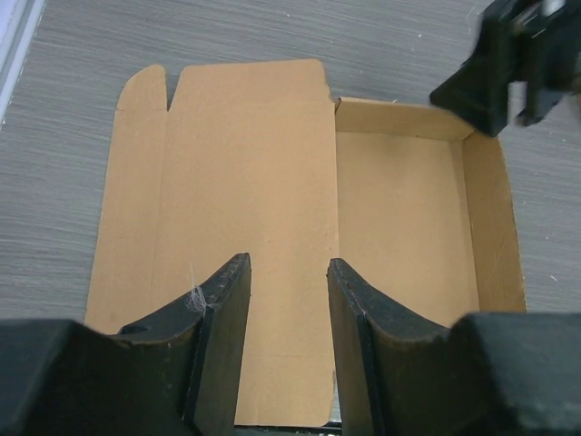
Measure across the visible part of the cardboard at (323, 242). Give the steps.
Real size ≈ 42.9 cm
Endpoints: (97, 242), (516, 242)
Size in the image = 516 - 97 = 419 px
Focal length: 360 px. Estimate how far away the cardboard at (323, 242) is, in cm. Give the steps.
Depth = focal length × real size / size in the image = 360 × 42.9 / 419 = 36.9 cm
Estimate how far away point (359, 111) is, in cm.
39.3
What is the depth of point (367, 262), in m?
0.395
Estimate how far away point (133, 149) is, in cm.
37.4
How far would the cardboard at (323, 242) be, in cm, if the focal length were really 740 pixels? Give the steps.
Depth = focal length × real size / size in the image = 740 × 42.9 / 419 = 75.8 cm
